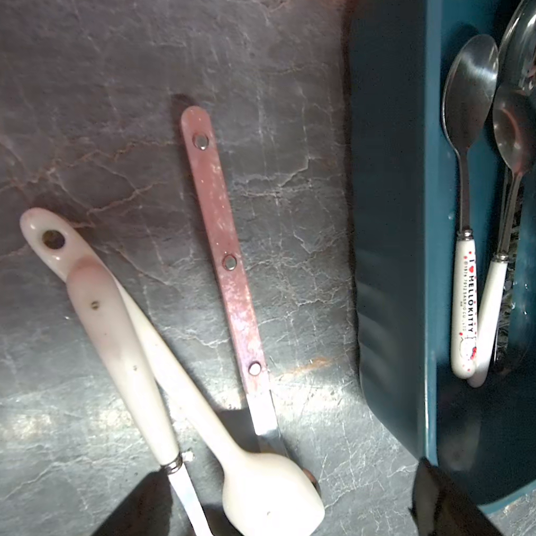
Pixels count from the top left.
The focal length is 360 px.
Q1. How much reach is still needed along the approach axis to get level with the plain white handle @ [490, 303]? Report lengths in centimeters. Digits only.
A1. 13

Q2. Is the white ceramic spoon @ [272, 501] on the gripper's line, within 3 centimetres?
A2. no

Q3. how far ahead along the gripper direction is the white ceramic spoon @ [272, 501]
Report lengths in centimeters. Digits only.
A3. 4

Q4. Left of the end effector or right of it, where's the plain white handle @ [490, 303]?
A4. right

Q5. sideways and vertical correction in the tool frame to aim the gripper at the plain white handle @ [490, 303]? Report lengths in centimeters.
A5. right: 12 and down: 2

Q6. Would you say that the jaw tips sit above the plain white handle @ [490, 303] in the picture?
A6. no

